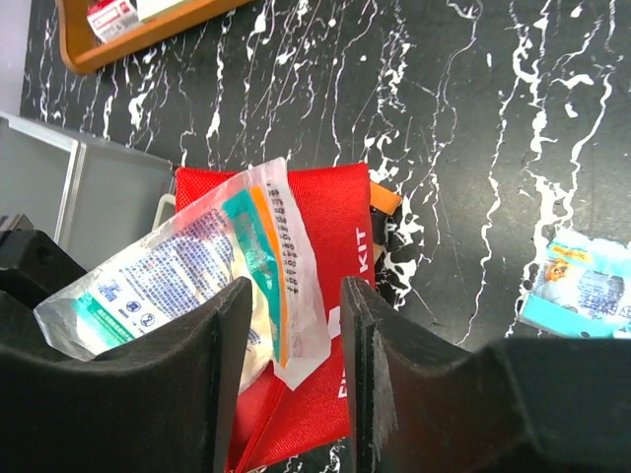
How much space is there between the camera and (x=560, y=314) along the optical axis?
0.25 metres

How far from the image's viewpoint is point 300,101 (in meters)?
0.36

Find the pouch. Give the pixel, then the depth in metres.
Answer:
[325, 198], 0.209 metres

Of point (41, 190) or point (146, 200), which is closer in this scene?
point (146, 200)

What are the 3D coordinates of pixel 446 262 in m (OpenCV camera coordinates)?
(0.101, 0.017, 0.302)

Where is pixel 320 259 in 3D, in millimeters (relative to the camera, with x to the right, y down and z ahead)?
(3, 10, 209)

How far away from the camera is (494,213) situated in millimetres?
287

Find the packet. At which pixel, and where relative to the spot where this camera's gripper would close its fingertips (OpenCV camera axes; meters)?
[187, 266], offset (-0.044, -0.006, 0.008)

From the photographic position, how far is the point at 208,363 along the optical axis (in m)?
0.08

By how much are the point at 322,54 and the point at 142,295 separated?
283 millimetres

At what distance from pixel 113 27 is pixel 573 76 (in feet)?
1.47

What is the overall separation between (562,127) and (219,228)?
24.8cm

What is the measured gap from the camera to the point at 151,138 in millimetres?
446

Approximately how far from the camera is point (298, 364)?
0.618 feet

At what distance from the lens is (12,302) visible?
0.14 meters

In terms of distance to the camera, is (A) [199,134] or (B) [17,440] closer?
(B) [17,440]

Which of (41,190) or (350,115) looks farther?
(41,190)

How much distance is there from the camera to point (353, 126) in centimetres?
33.6

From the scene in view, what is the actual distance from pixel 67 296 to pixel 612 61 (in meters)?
0.34
